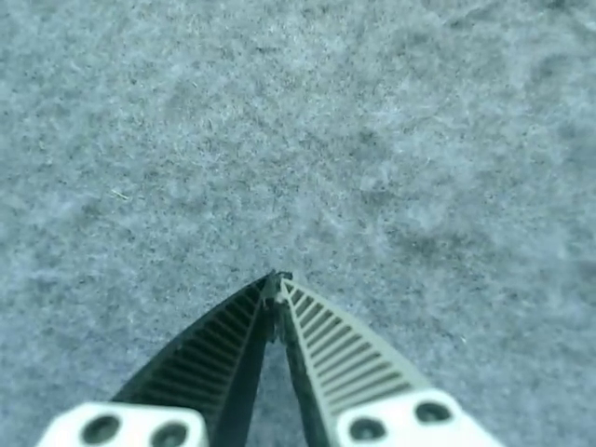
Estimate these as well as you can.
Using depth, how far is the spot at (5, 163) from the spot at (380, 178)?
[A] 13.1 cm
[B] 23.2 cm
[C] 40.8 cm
A
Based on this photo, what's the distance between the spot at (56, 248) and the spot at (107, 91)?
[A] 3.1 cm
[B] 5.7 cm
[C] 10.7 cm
B
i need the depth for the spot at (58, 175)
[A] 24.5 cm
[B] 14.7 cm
B
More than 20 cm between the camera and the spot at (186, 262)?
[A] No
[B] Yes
A
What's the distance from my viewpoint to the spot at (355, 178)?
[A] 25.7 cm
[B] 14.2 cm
B
